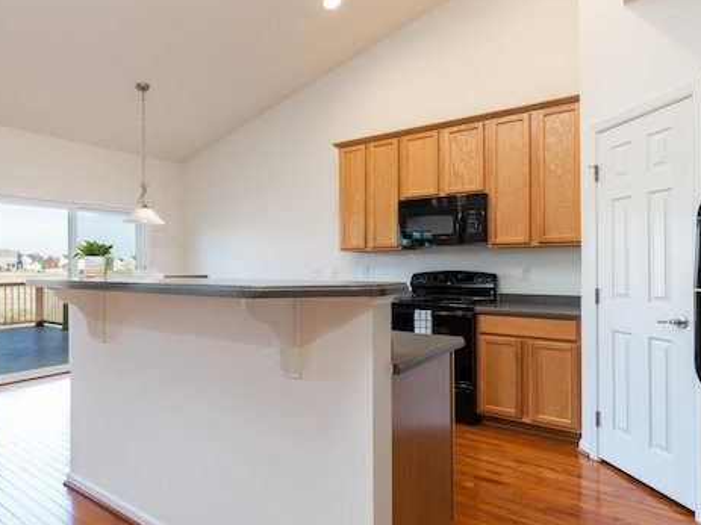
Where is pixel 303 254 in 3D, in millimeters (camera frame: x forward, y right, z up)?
(5089, -562, 89)

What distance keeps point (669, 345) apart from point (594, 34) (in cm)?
196

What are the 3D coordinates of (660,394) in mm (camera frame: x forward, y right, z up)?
(2367, 1627, -694)

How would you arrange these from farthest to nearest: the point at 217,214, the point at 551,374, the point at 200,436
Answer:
the point at 217,214
the point at 551,374
the point at 200,436

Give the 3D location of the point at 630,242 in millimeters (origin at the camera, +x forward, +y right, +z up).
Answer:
(2570, 1591, 111)

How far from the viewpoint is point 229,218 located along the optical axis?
577 cm

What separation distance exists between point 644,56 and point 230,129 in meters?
4.55

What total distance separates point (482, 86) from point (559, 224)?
1511 mm

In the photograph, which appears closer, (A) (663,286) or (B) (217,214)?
(A) (663,286)

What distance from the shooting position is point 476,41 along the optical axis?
4.04 metres

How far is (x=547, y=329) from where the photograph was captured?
122 inches

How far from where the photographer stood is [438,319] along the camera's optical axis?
3520 millimetres

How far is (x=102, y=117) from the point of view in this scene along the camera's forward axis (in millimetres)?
4594

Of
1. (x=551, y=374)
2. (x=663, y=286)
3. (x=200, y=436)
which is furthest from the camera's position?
(x=551, y=374)

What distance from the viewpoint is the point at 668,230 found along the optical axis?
7.67 ft

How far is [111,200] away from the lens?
210 inches

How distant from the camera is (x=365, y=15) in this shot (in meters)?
4.14

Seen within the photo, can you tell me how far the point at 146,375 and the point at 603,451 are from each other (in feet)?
8.83

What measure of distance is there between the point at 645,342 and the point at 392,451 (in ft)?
5.98

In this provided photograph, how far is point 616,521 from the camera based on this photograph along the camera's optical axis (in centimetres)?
209

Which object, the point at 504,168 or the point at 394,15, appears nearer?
the point at 504,168

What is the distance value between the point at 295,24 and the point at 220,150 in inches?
92.5

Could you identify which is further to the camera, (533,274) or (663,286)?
(533,274)
